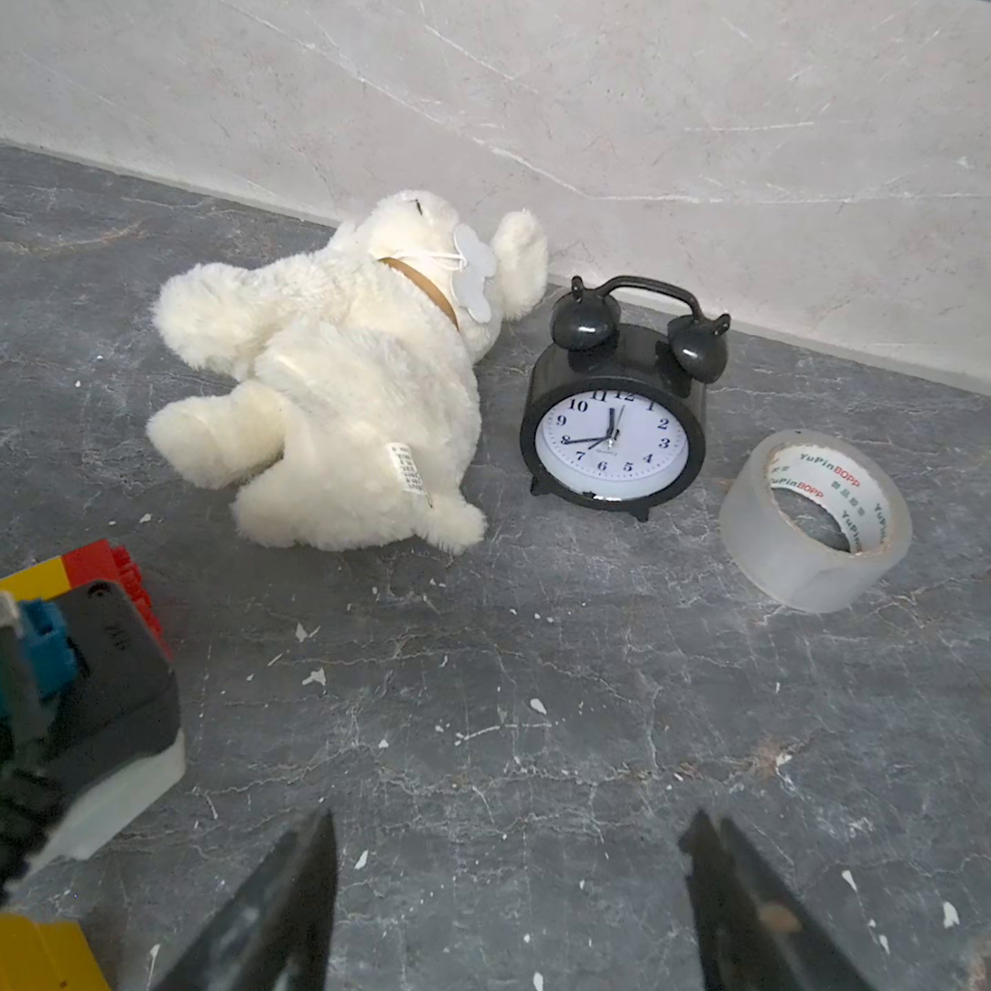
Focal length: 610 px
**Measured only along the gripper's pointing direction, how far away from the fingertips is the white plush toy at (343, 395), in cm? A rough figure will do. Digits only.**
18

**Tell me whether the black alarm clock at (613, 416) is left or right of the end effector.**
right

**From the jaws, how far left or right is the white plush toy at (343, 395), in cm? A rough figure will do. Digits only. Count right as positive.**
-8

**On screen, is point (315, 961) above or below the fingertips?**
below

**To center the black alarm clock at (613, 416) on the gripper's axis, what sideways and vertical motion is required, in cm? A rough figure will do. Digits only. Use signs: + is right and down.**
4, 2

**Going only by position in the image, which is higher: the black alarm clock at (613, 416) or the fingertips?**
the black alarm clock at (613, 416)

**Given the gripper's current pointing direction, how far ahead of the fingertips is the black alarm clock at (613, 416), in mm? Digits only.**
237

